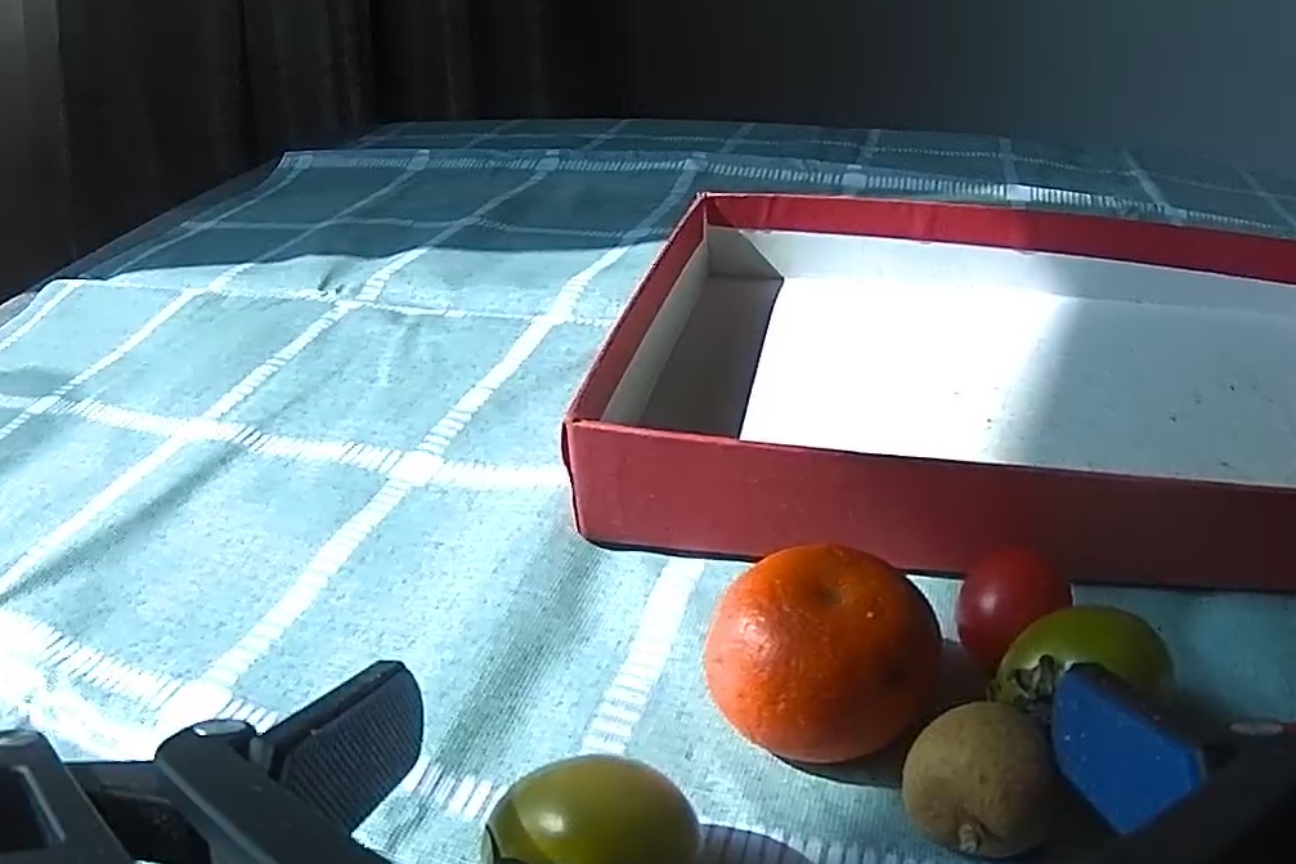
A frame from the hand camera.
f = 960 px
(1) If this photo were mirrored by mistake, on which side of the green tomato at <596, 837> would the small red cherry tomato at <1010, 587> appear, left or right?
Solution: left
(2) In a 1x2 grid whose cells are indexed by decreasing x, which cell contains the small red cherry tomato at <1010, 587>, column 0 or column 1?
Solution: column 0
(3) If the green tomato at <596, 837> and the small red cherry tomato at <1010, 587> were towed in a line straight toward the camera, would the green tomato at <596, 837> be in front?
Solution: yes
